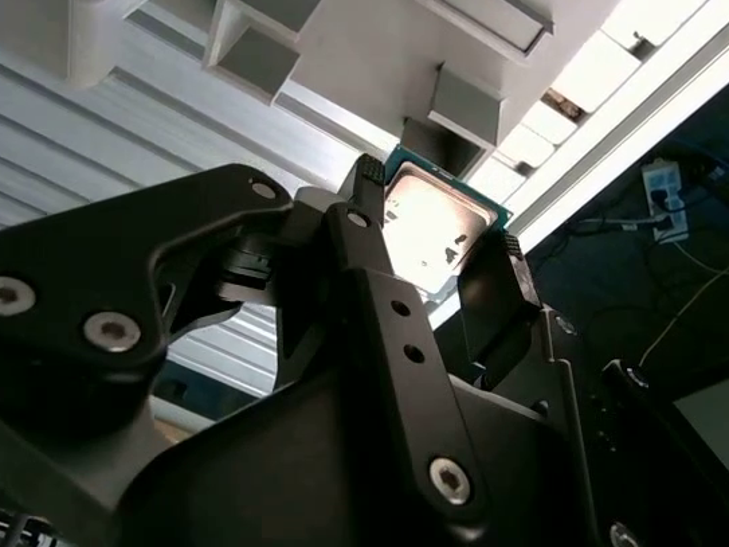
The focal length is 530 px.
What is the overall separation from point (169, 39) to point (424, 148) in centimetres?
14.2

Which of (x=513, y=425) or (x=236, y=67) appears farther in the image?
(x=236, y=67)

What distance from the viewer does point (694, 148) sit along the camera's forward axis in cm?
110.3

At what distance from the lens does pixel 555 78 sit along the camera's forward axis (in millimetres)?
239

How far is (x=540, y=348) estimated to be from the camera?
0.377 feet

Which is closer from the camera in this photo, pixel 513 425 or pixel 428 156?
pixel 513 425

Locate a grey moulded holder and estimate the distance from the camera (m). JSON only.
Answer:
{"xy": [277, 3], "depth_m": 0.213}

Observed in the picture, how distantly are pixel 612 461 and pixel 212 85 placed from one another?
0.271 metres

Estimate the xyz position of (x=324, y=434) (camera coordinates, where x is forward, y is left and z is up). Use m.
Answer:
(0.074, 0.006, -0.022)

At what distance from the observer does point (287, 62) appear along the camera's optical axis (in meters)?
0.249

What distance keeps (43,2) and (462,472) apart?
0.395ft

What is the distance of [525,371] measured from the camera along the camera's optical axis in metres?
0.112

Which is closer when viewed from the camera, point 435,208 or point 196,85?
point 435,208

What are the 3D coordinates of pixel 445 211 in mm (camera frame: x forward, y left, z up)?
(154, -24, 18)

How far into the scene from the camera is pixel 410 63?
0.248m

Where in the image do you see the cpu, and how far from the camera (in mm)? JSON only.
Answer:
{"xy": [434, 231], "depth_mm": 157}

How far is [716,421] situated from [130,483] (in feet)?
6.182

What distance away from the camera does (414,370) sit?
0.081 metres

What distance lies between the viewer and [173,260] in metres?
0.086
